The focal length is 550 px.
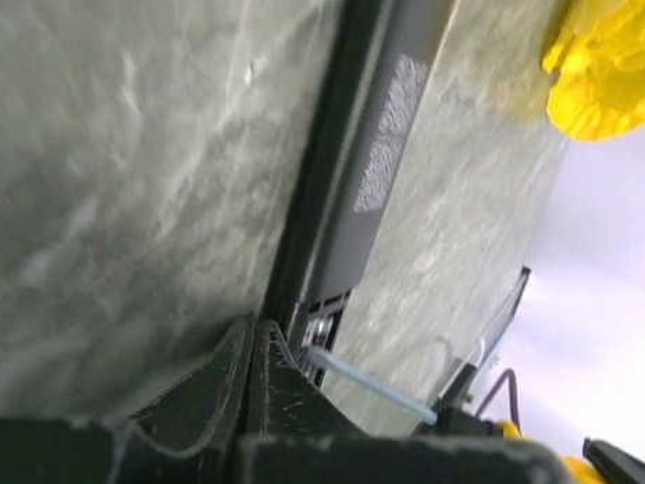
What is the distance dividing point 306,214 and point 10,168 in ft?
0.26

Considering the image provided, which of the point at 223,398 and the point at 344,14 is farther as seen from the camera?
the point at 344,14

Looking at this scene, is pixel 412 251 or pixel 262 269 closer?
pixel 262 269

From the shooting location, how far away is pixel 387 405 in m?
0.34

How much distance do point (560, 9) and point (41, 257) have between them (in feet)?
1.05

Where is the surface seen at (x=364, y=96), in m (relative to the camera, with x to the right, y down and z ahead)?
(0.010, -0.035, 0.134)

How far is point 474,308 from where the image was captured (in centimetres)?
47.0

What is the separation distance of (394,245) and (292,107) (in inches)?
4.45

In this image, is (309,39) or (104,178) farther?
(309,39)

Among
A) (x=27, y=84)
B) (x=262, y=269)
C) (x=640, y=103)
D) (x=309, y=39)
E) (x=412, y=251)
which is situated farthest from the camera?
(x=640, y=103)

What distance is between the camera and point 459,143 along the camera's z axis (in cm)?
25.5

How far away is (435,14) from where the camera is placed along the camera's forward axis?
0.469ft

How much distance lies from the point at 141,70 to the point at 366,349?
19.2 centimetres

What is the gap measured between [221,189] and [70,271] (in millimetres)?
39

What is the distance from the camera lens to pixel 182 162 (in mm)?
106

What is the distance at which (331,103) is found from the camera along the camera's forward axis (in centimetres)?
13.9

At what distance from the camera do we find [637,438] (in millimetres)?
708

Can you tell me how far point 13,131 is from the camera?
74 millimetres

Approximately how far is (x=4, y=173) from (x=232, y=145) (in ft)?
0.17

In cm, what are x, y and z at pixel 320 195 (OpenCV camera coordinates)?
(-0.1, -1.2, 14.2)

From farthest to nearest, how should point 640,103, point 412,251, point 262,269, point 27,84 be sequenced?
point 640,103 > point 412,251 > point 262,269 > point 27,84

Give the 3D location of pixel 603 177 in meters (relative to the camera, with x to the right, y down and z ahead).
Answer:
(0.299, -0.068, 0.605)

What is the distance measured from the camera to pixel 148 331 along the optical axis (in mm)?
115
